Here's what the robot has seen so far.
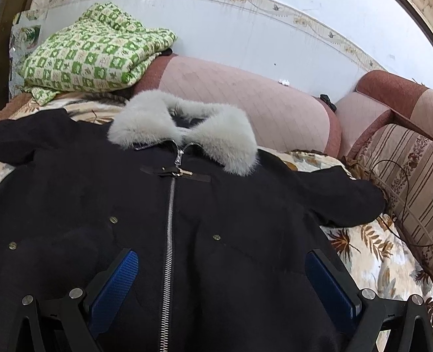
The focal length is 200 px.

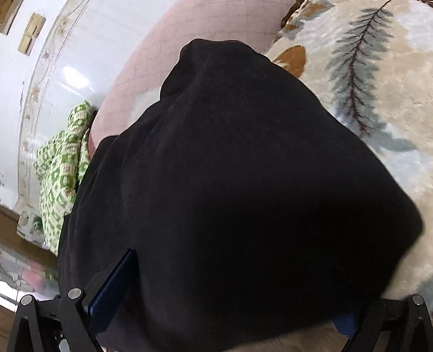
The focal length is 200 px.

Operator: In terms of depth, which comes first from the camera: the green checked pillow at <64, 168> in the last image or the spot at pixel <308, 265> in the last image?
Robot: The spot at pixel <308, 265> in the last image.
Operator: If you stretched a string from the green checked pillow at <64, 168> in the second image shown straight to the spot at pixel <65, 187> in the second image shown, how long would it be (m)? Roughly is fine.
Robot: 0.06 m.
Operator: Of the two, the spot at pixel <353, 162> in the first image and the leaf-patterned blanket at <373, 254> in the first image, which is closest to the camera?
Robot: The leaf-patterned blanket at <373, 254> in the first image.
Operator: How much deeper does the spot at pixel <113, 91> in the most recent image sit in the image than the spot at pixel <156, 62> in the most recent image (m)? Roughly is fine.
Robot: 0.07 m.
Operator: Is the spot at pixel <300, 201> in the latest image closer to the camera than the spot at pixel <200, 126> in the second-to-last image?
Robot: Yes.
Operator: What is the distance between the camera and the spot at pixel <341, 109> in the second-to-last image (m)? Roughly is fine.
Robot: 0.81 m.
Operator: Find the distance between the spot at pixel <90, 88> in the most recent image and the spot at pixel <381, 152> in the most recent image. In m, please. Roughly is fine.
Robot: 0.80 m.
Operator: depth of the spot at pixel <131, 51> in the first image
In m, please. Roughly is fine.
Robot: 0.46 m.
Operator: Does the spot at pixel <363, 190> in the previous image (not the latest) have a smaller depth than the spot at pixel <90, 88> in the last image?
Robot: Yes.
